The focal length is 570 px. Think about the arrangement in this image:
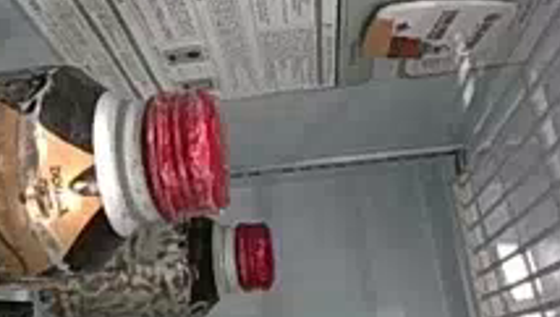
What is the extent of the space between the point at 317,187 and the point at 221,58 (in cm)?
20.9

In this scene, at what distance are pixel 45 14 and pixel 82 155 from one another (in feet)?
0.43

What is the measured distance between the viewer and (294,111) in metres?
0.37

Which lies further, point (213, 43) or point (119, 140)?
point (213, 43)

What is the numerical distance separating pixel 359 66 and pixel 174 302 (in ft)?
0.54

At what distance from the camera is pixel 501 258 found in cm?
39.3

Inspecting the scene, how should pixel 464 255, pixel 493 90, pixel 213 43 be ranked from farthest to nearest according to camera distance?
pixel 464 255
pixel 493 90
pixel 213 43

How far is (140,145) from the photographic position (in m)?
0.15

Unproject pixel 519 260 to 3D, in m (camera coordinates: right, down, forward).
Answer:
(0.149, 0.064, 0.370)

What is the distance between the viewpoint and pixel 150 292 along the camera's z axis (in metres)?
0.29

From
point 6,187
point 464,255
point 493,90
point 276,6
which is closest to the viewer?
point 6,187

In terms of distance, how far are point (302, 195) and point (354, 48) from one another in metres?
0.20

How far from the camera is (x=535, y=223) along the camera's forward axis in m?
0.33

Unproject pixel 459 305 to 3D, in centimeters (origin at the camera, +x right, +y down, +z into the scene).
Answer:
(13.6, 11.2, 44.9)

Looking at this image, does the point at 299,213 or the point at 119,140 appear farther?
the point at 299,213

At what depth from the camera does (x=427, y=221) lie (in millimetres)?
470

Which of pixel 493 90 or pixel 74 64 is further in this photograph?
pixel 493 90

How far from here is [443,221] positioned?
469 mm

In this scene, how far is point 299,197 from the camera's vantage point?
0.48m

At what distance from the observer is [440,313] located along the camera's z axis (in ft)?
1.47

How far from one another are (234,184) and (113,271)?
20.0 centimetres

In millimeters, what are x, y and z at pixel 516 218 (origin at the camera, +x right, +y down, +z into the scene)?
(138, 35, 346)

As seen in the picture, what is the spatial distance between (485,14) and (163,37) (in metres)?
0.15
